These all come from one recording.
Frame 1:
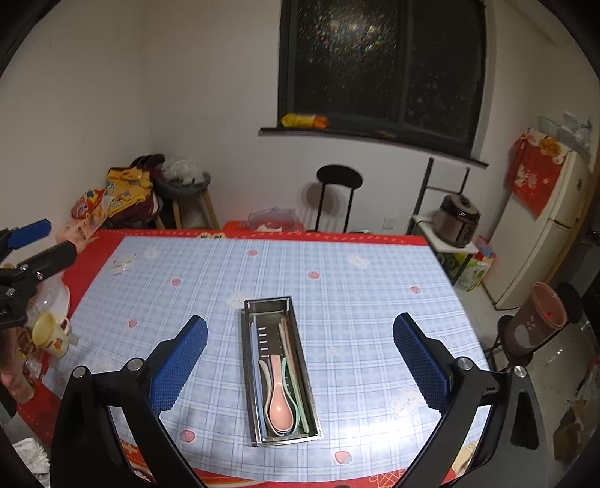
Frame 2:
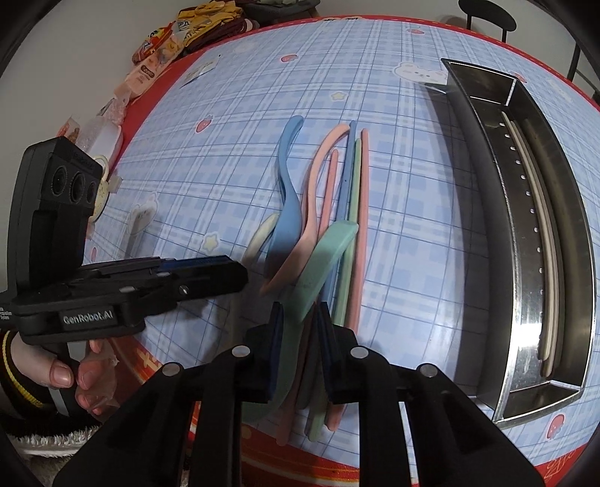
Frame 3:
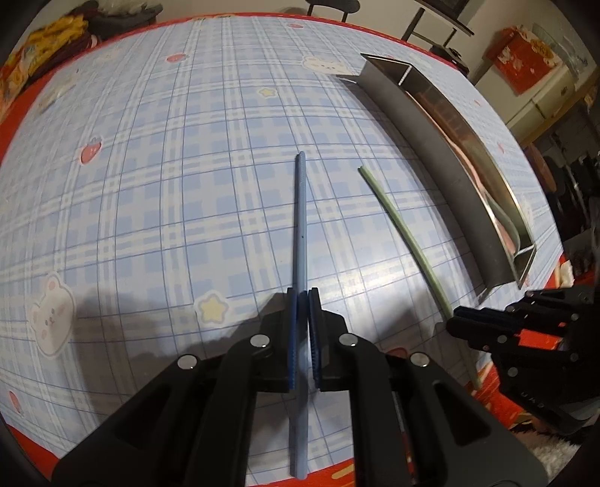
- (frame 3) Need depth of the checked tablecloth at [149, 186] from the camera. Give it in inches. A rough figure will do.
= 5
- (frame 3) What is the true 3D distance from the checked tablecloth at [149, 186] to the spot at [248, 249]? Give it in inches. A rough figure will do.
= 3
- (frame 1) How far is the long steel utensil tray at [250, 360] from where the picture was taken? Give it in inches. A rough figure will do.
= 14
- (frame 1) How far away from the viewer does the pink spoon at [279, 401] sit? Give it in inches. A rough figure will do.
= 12
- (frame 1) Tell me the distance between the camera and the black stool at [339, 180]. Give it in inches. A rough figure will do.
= 46
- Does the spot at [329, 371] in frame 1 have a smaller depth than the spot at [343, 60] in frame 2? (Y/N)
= N
